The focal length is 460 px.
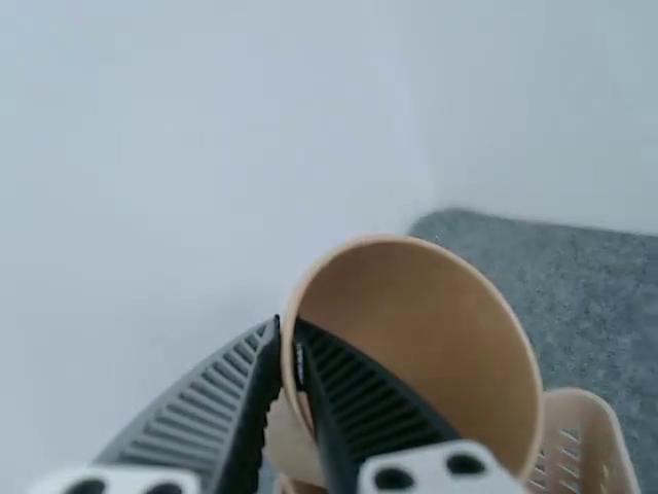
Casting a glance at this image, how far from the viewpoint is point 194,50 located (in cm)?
39.8

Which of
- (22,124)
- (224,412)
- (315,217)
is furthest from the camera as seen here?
(315,217)

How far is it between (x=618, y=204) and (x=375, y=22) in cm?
34.5

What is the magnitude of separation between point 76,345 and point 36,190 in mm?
120

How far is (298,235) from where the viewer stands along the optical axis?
51.2cm

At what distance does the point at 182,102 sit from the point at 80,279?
0.166 metres

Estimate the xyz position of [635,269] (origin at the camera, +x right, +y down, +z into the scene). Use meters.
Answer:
(0.314, 0.023, 0.475)

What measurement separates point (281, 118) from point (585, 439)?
1.227 ft

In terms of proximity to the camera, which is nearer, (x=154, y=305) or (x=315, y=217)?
(x=154, y=305)

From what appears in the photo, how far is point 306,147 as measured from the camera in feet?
1.644

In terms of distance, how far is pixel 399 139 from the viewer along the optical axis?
2.019ft

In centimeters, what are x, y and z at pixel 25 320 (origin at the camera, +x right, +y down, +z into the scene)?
(-21.6, 5.3, 33.3)

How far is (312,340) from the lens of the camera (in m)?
0.117

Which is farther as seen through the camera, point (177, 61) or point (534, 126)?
point (534, 126)

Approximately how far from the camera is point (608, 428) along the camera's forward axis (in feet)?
0.683

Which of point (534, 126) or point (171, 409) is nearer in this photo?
point (171, 409)

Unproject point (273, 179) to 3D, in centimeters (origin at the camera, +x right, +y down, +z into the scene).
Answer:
(-5.5, -6.9, 47.5)

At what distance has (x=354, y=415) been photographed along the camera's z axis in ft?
0.298

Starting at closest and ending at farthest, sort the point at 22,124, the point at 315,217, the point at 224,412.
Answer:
the point at 224,412 < the point at 22,124 < the point at 315,217

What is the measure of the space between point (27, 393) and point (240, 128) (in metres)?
0.277

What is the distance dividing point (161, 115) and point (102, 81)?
5.1 cm

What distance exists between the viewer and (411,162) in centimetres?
64.0

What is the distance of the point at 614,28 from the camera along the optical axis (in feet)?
1.418
